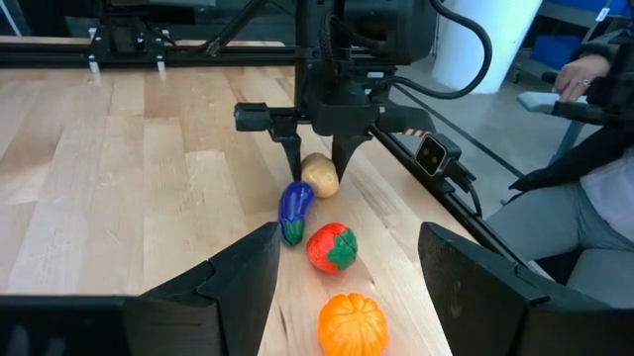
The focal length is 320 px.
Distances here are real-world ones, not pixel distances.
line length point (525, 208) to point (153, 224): 0.828 m
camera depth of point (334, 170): 0.373 m
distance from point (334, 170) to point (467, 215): 0.166 m
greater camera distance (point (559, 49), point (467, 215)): point (559, 49)
